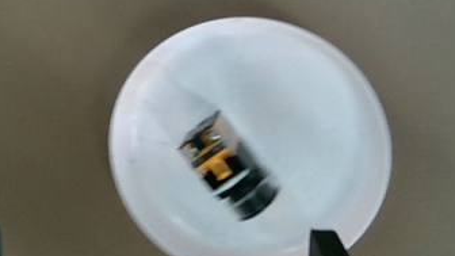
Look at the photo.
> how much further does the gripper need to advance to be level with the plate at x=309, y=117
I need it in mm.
Approximately 184 mm.
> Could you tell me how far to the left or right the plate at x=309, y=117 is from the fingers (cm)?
That's 8.9 cm to the right.
